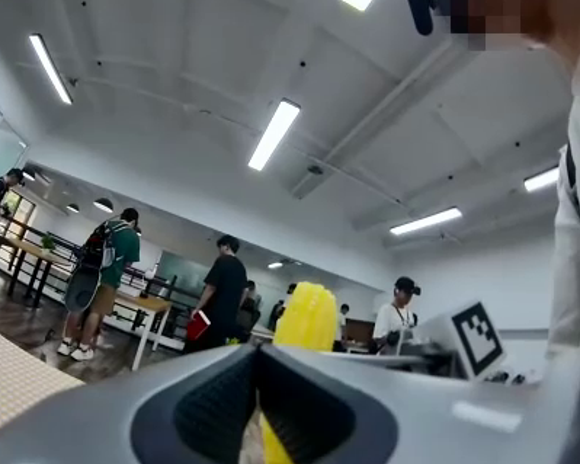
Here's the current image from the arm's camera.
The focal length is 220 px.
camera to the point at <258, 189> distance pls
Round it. 4.02 m
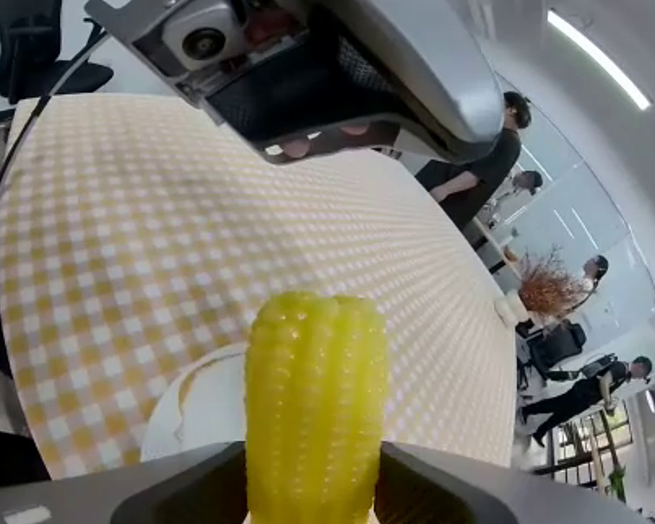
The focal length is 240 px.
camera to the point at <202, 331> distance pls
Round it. 0.16 m
